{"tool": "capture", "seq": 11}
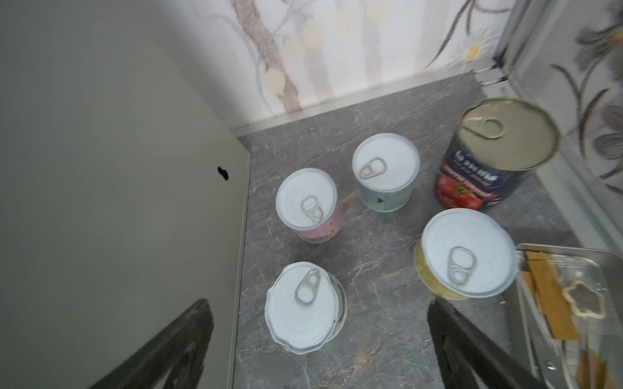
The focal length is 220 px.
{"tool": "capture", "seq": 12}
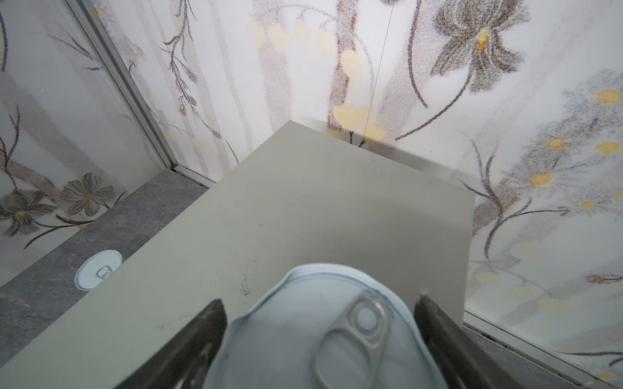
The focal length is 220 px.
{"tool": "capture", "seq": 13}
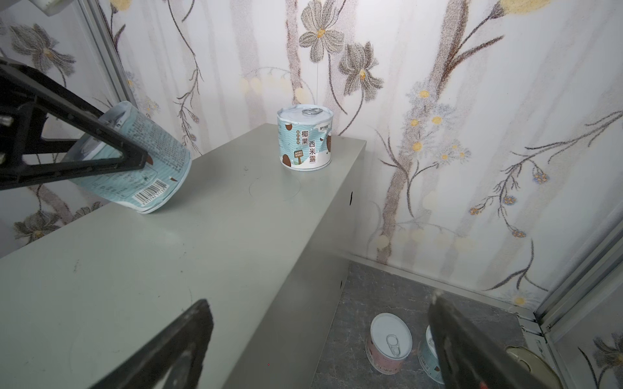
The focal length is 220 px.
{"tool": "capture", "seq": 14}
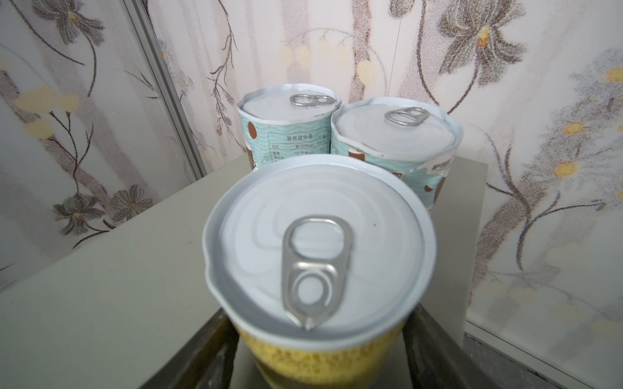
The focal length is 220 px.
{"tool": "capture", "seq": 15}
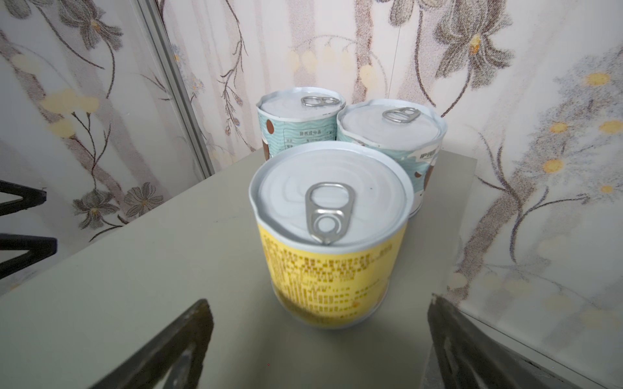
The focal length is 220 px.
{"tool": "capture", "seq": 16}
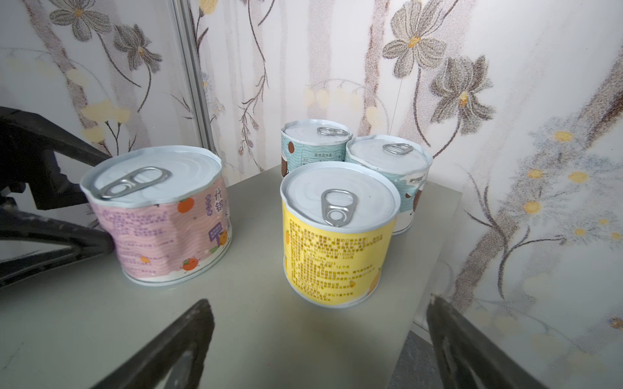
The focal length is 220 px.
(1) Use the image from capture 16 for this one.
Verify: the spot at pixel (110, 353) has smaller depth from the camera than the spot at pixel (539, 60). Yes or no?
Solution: Yes
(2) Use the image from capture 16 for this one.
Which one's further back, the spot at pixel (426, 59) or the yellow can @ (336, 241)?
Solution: The spot at pixel (426, 59)
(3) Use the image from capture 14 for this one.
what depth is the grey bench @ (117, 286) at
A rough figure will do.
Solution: 0.12 m
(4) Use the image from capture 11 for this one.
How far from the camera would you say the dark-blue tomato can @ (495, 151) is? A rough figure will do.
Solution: 0.19 m
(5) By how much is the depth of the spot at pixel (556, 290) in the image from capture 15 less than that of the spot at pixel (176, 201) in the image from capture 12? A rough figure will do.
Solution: 0.25 m
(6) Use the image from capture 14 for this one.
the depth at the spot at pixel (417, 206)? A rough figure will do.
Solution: 0.08 m
